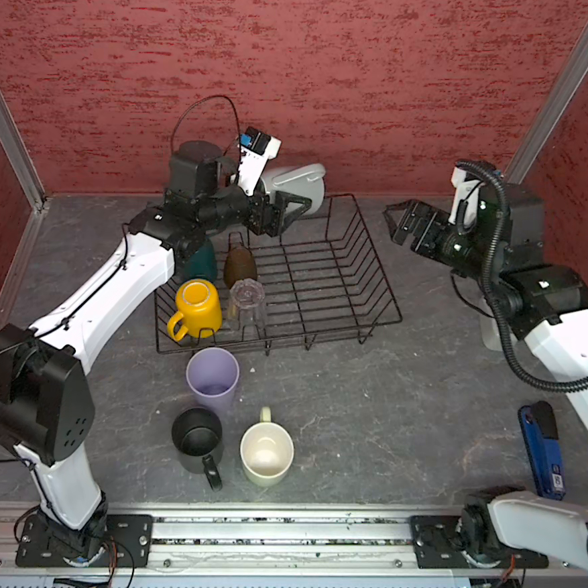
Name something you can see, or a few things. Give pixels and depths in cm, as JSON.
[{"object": "lilac plastic cup", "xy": [213, 372], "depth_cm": 83.2}, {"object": "cream mug", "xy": [267, 450], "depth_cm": 82.7}, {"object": "black mug", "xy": [197, 434], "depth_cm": 84.2}]
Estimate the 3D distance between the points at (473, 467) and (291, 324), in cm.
40.4
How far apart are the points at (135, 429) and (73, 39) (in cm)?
75.0
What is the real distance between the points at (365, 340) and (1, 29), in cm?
93.1
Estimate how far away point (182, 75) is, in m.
1.004
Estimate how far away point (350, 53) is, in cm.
97.0
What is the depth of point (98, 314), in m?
0.508
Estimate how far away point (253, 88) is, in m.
1.024
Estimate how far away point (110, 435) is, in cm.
86.0
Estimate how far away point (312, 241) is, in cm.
115.2
